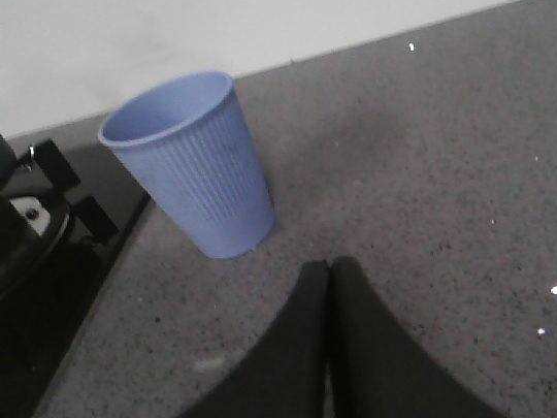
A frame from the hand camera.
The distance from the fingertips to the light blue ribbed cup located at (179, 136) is 6.9 inches.
